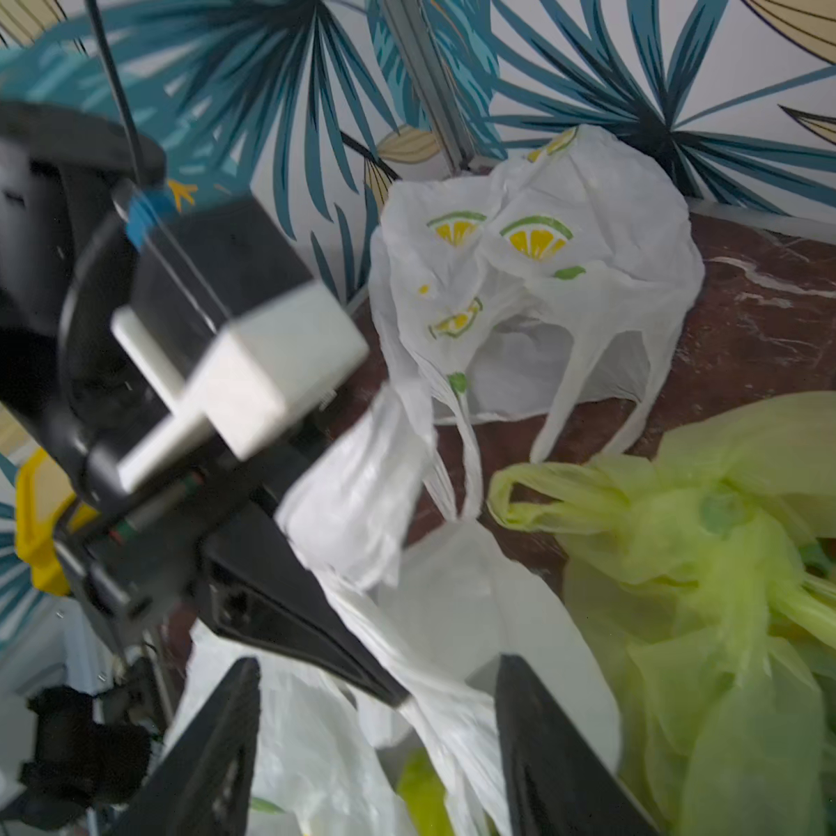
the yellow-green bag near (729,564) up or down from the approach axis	Down
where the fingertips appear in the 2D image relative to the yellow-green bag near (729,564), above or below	Below
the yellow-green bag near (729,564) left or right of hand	Right
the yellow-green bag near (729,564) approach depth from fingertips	0.097 meters
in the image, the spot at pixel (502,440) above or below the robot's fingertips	Above
